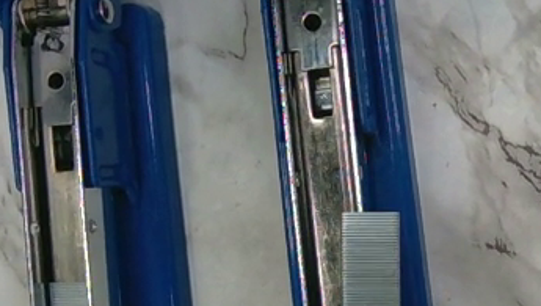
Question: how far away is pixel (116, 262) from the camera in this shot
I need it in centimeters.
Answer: 17.5 cm

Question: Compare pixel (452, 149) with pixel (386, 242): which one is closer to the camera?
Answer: Pixel (386, 242)

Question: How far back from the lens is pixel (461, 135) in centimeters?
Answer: 17.0 cm

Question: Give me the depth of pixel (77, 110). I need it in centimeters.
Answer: 16.8 cm

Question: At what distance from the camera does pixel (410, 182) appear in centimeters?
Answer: 16.1 cm

